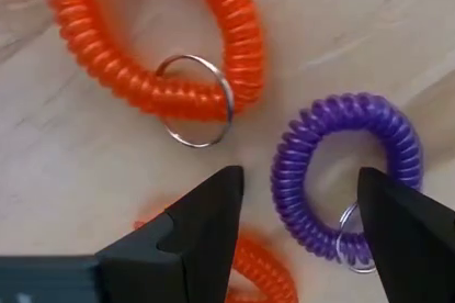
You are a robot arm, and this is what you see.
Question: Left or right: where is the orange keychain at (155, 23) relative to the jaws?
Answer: left

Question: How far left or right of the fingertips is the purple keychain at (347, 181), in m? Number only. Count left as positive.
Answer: -0.013

